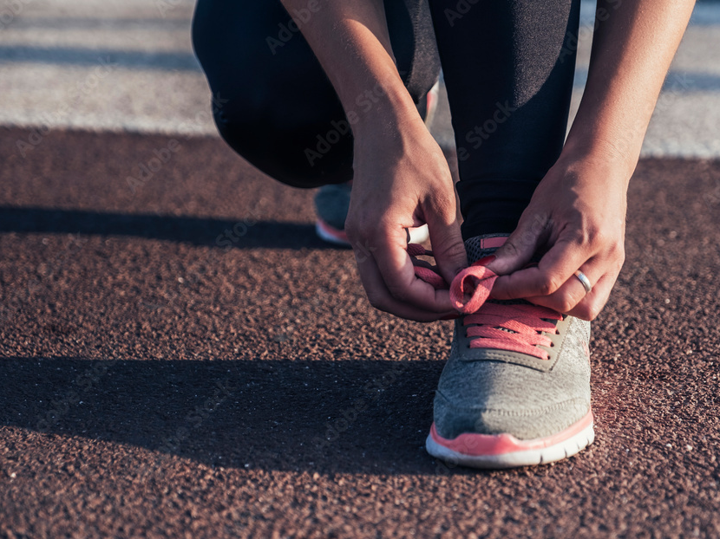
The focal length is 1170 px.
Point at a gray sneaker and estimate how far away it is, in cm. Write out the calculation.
Pixel: (513, 384)
Endpoints: (504, 467), (506, 237)
Apparent size = sqrt((506 - 504)^2 + (467 - 237)^2) = 230 px
Physical size: about 14.0 cm
Distance from the camera = focal length * physical size / apparent size = 1170 * 14.0 / 230 = 71.2 cm
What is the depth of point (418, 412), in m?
0.76
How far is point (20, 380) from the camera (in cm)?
80.1
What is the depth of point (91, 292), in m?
0.96
